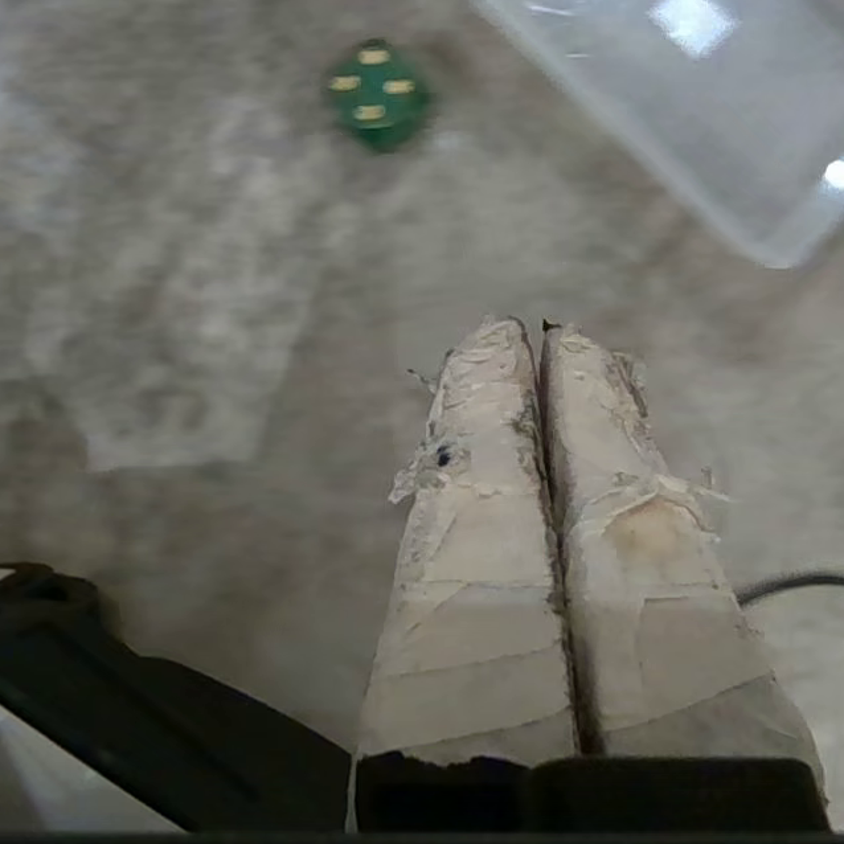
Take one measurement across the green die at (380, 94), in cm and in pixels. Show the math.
True size ~ 5.1 cm
Edges: (342, 127), (412, 68)
Apparent size = sqrt((412 - 342)**2 + (127 - 68)**2) = 92 px
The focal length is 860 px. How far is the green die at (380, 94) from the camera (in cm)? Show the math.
Depth = focal length * true size / apparent size = 860 * 5.1 / 92 = 47.7 cm
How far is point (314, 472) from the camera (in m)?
0.557
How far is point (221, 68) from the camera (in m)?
0.535
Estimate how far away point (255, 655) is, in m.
0.572
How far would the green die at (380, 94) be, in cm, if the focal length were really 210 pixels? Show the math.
Depth = focal length * true size / apparent size = 210 * 5.1 / 92 = 11.6 cm
